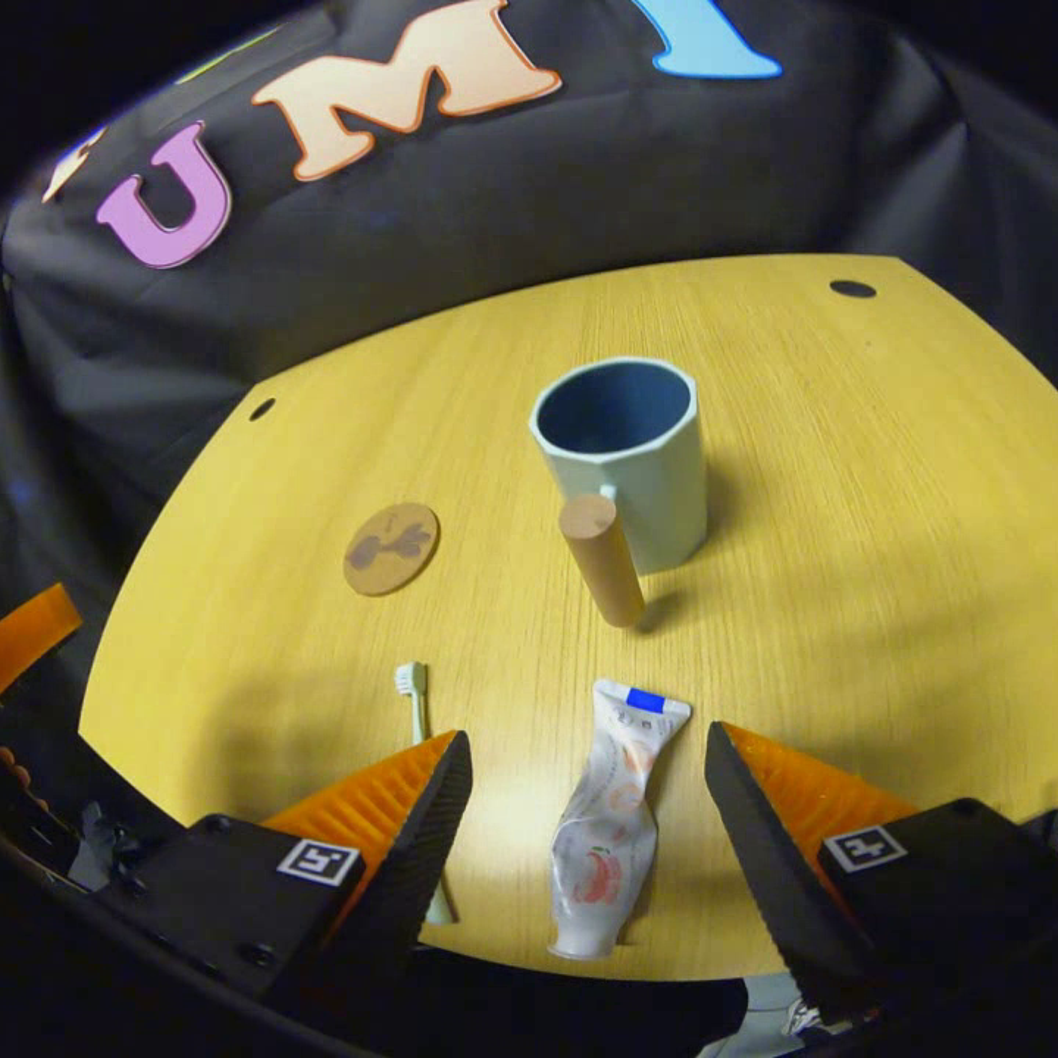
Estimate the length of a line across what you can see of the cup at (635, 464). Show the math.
Physical size ≈ 6.8 cm
Opposite edges: (553, 473), (702, 458)
Size in pixels = √((702 − 553)² + (473 − 458)²) = 150 px
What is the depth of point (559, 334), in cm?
45.5
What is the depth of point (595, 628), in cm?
25.8
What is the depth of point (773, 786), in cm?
10.1
